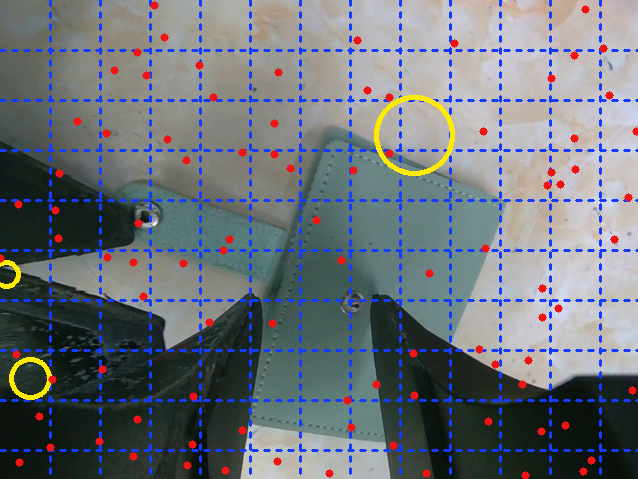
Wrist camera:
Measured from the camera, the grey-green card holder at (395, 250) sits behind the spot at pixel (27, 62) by 3.5 cm.
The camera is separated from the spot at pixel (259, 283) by 16.3 cm.
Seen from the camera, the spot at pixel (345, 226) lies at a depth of 16.0 cm.
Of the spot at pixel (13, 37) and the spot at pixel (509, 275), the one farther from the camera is the spot at pixel (509, 275).
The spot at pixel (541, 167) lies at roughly 17.8 cm from the camera.
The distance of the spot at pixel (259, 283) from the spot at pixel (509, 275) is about 10.9 cm.
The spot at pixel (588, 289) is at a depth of 19.9 cm.
